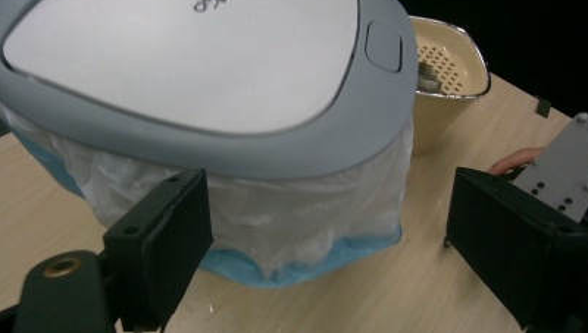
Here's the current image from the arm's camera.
pixel (493, 13) depth (from camera) (meters): 0.711
foreground pick, pixel (8, 35) vs pixel (128, 223): pixel (128, 223)
pixel (40, 15) compared to pixel (578, 235), nearer: pixel (578, 235)
depth offset pixel (224, 302) relative to pixel (537, 257) (meters): 0.257
